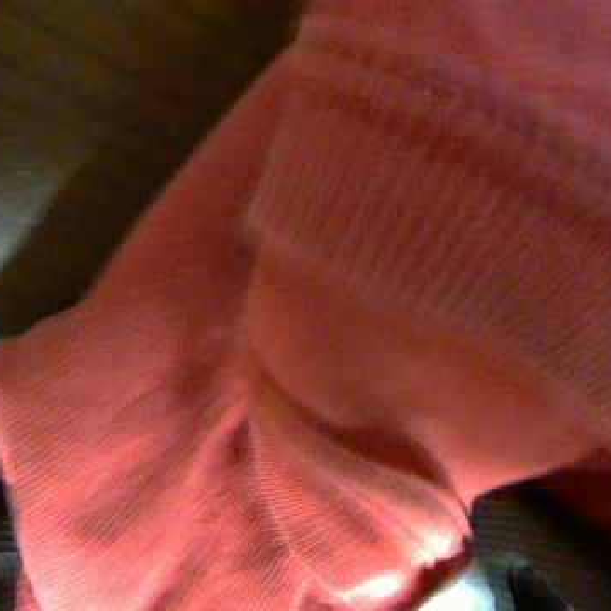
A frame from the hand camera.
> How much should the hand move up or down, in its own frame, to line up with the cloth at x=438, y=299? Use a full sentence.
The up/down offset of the cloth from the tool axis, in the gripper's own frame, is 4.2 cm up.
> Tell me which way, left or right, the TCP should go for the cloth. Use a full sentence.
Relative to my fingers, the cloth is on my right.
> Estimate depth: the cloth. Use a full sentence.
The camera sees the cloth at a depth of 6.9 cm.
